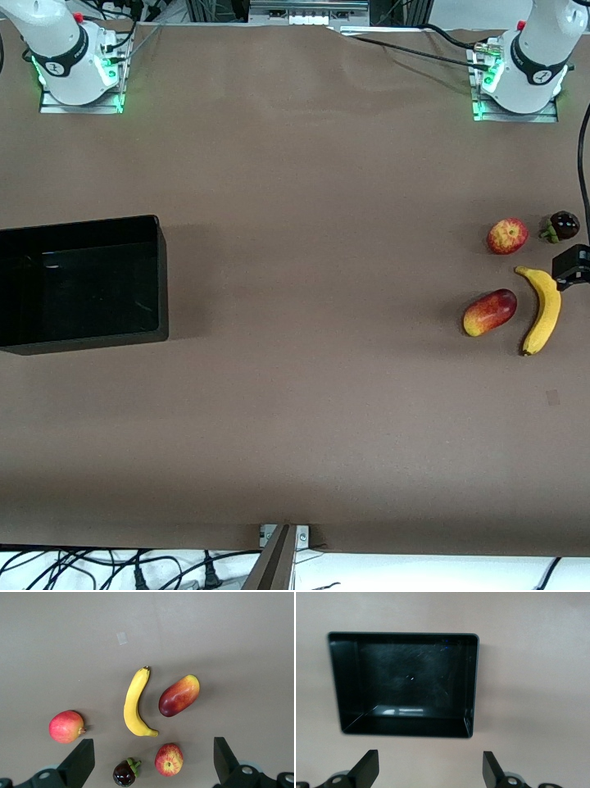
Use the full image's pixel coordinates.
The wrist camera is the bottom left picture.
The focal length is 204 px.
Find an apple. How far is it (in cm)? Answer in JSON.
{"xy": [169, 759], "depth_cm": 49.9}
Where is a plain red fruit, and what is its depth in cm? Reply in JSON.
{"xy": [66, 726], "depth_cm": 48.9}
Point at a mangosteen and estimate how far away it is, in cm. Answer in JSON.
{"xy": [124, 772], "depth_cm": 52.7}
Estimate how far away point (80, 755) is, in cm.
12.7
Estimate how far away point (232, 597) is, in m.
0.490
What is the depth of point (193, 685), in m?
0.485
